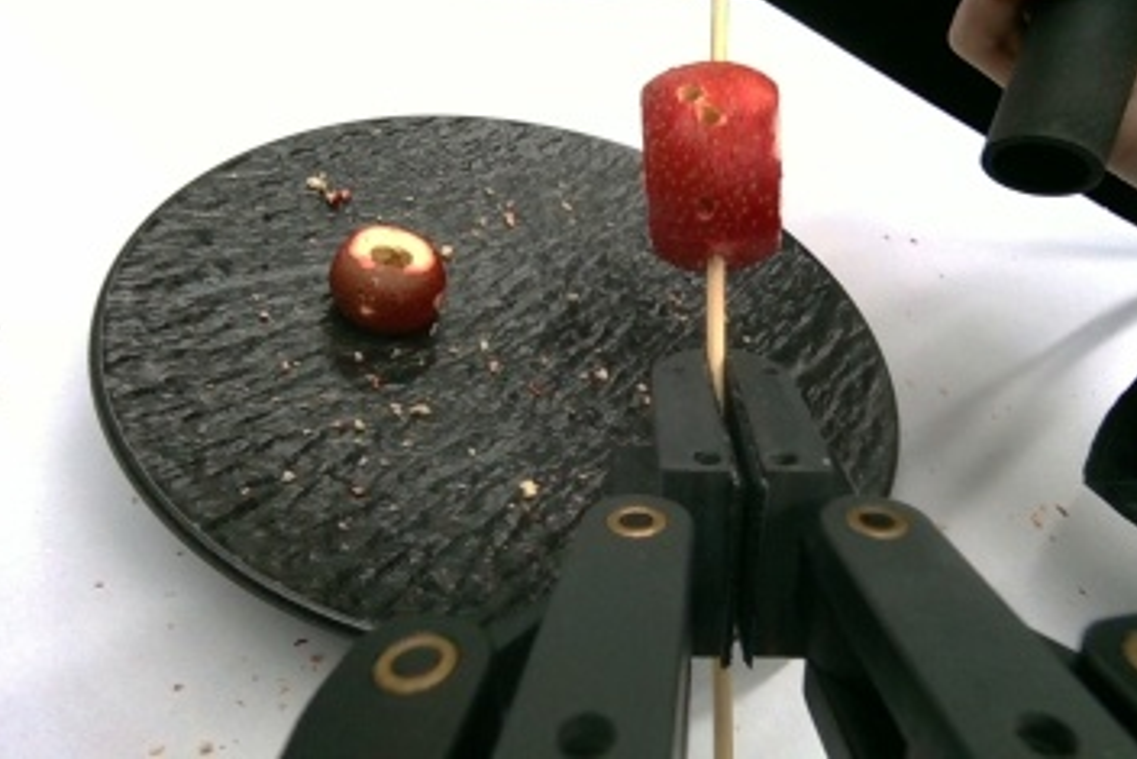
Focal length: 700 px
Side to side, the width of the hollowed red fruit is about 2.9 centimetres.
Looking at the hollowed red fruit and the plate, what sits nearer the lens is the plate.
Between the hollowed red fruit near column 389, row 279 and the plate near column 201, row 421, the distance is 5.6 centimetres.
